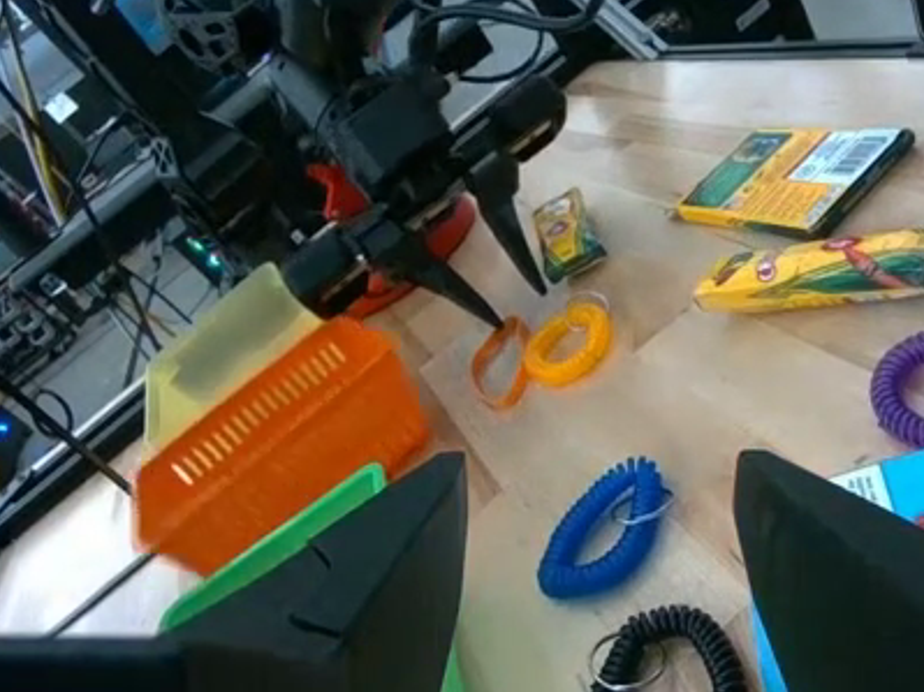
- Looking at this shot, is the yellow crayon box at (851, 269) on the left side of the fingertips?
- No
- What direction should the gripper shift laterally to get farther from the black coil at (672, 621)?
- Left
- The black coil doesn't move. Which direction in the frame, up or down, does the yellow crayon box at (851, 269) have to travel to reach it?
- Down
